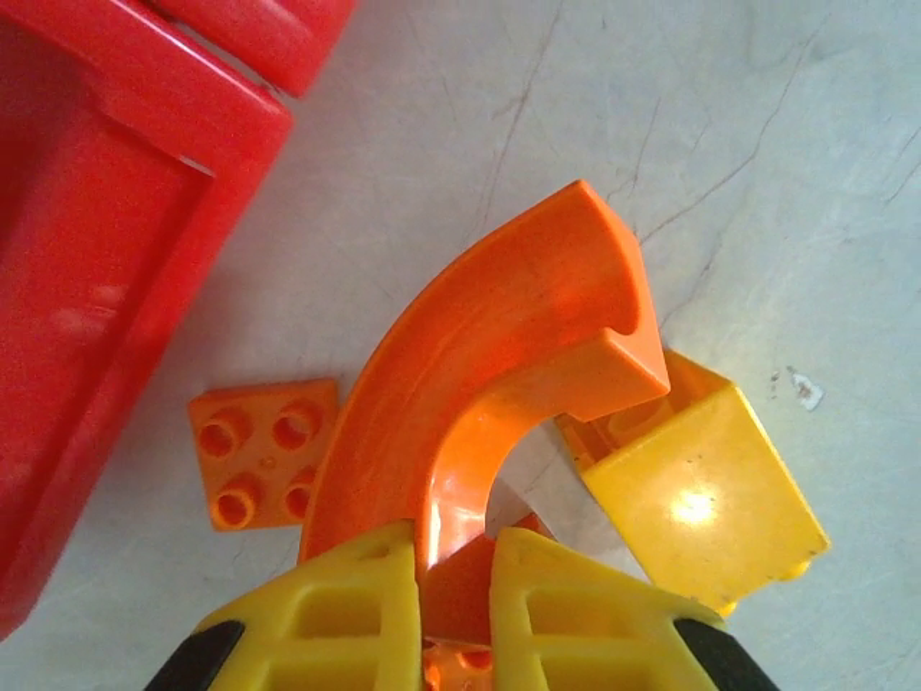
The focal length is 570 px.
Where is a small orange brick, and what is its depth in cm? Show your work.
Position in the image: (261, 435)
Endpoints: (261, 385), (274, 525)
Apparent span = sqrt((274 - 261)^2 + (525 - 385)^2) = 141 px
Real span: about 3.2 cm
Distance from the camera = focal length * real span / apparent span = 570 * 3.2 / 141 = 12.9 cm
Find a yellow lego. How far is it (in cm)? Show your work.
Position in the image: (682, 468)
Endpoints: (620, 534), (769, 440)
Apparent span = sqrt((769 - 620)^2 + (534 - 440)^2) = 176 px
Real span: about 3.1 cm
Distance from the camera = focal length * real span / apparent span = 570 * 3.1 / 176 = 10.0 cm
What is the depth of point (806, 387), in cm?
13.0
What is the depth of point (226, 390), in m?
0.130
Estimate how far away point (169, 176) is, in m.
0.087
